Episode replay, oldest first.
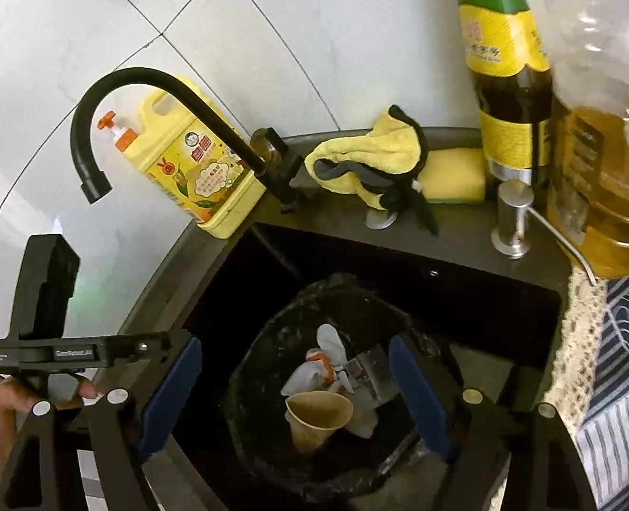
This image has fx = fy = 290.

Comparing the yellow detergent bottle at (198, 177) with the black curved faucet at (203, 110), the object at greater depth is the yellow detergent bottle.
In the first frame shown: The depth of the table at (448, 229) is 0.26m.
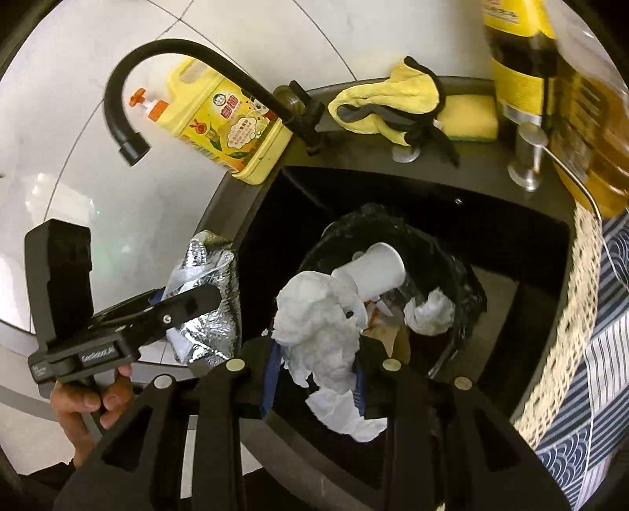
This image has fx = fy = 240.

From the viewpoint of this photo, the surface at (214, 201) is 0.39m away.
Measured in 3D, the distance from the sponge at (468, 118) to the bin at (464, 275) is 0.17m.
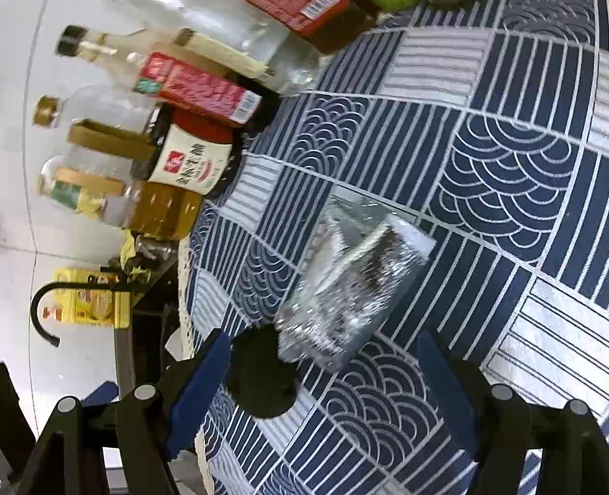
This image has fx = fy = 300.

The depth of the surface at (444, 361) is 0.08m.
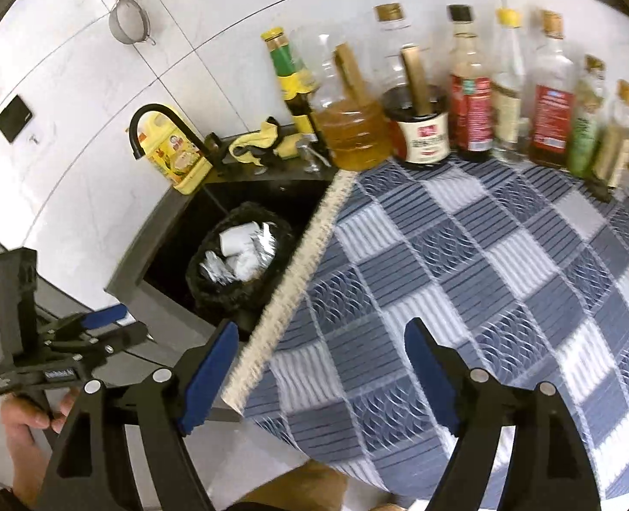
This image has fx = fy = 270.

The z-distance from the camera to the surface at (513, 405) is 0.05m.
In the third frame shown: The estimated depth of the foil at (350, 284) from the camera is 0.13m.
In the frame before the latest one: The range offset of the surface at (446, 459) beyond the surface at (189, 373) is 0.04m.
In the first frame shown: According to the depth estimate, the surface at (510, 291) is 0.21m from the camera.
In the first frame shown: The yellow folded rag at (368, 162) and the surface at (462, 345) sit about 0.26m from each other.
